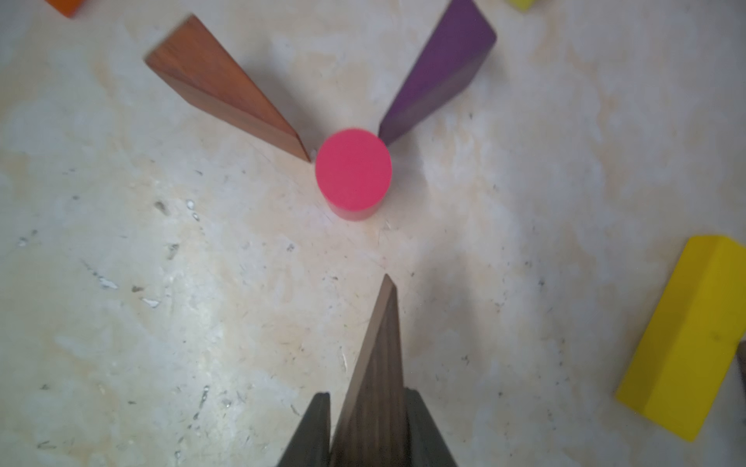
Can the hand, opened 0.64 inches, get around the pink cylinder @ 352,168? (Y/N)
N
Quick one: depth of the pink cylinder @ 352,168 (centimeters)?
Roughly 10.5 centimeters
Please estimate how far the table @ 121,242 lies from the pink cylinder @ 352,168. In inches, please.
Roughly 4.9 inches
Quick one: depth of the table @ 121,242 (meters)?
Roughly 0.131 meters
